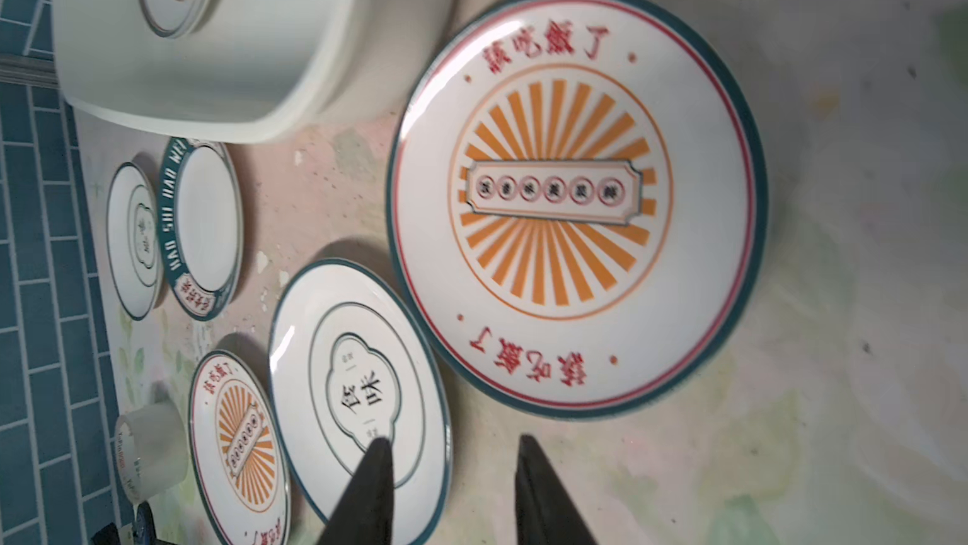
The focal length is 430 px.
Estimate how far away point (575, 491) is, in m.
0.209
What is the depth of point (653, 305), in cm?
18.2
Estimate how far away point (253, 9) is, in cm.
35.3
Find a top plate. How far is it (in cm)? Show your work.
Position in the image: (576, 238)
Edge pixels: (393, 248), (761, 156)
Size in pixels = sqrt((761 - 393)^2 + (248 - 156)^2) = 379 px
True size ≈ 17.8 cm
Distance = focal length * true size / size in pixels = 430 * 17.8 / 379 = 20.2 cm
